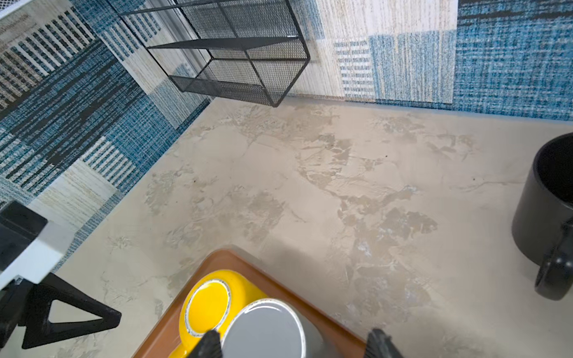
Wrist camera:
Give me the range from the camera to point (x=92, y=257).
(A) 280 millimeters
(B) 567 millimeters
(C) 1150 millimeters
B
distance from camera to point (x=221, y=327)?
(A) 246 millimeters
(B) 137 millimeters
A
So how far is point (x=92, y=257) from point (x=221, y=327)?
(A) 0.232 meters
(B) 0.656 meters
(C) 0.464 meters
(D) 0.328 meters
C
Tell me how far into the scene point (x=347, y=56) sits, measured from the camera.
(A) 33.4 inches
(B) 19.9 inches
B
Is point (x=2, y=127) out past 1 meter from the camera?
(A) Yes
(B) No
B
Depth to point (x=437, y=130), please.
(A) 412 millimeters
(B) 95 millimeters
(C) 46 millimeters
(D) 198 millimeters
A
